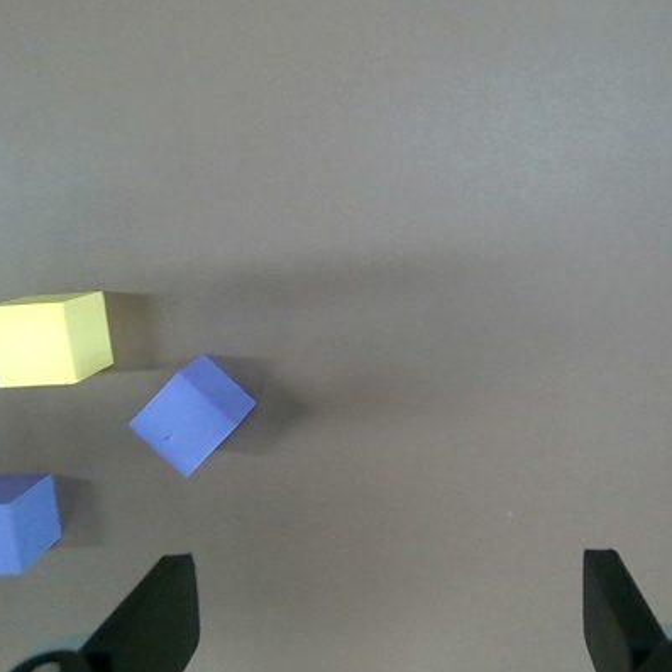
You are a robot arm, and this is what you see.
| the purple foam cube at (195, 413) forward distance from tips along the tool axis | 327 mm |
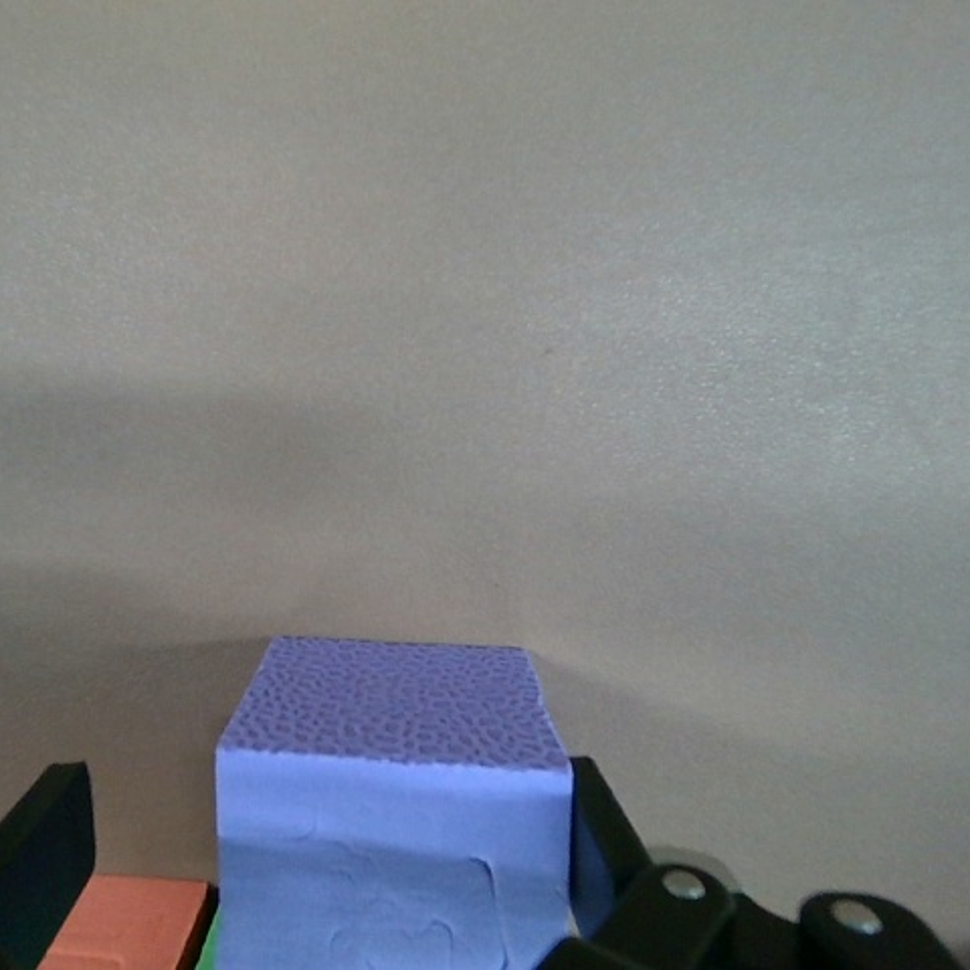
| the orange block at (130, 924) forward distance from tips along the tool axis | 19 mm |
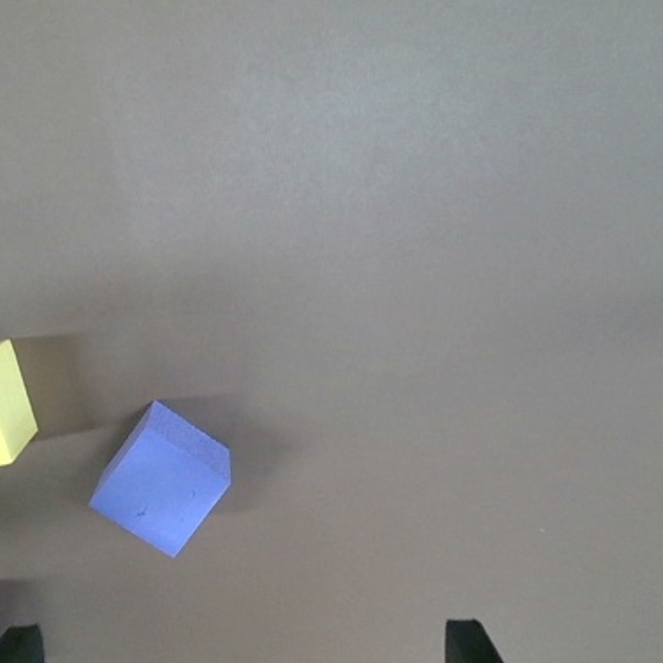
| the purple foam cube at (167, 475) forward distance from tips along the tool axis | 231 mm |
